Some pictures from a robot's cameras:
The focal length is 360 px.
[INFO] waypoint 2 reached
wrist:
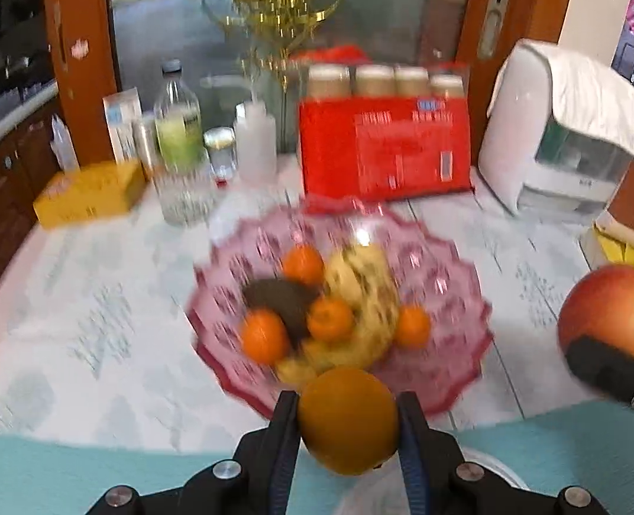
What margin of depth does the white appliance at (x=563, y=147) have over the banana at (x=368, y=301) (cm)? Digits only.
13.9
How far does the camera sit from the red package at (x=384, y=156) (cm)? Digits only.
48.2
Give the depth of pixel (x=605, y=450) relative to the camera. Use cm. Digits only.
25.6
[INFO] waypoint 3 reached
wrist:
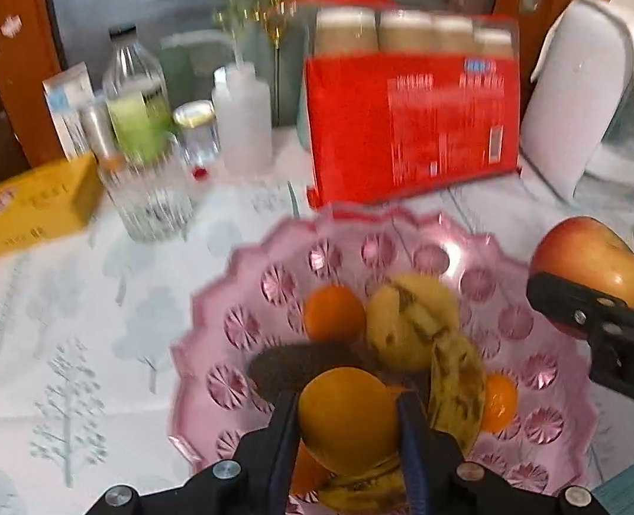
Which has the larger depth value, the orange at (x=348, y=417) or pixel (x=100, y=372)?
pixel (x=100, y=372)
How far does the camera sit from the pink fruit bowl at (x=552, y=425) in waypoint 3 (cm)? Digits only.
18.6
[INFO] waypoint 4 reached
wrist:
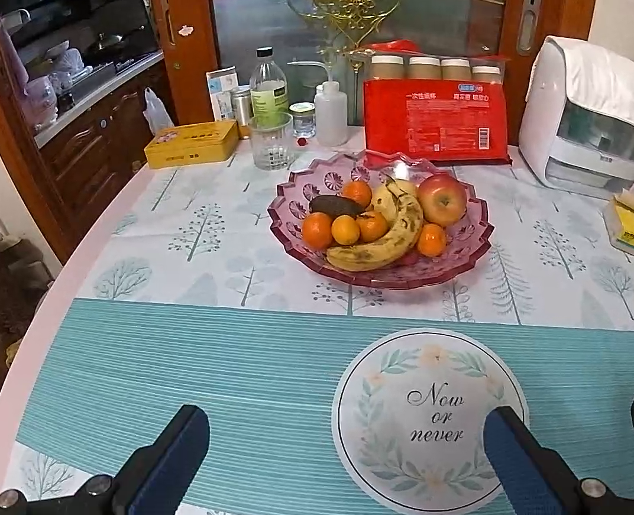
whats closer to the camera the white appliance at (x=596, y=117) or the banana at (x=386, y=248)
banana
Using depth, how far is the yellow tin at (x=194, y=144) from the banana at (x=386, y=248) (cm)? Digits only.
46.2
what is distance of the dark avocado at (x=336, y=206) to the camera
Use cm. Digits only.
45.8
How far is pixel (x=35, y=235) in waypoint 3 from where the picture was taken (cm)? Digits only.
34.1
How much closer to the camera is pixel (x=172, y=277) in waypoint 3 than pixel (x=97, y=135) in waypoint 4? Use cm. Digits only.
105.8
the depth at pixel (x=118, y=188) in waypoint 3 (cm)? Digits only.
29.1
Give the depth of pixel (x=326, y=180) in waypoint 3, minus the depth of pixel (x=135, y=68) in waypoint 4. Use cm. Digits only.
-120.3
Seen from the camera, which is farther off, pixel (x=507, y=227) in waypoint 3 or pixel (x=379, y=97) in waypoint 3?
pixel (x=507, y=227) in waypoint 3
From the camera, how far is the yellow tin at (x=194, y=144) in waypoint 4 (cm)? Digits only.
66.3
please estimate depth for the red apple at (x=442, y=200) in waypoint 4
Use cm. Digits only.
42.8
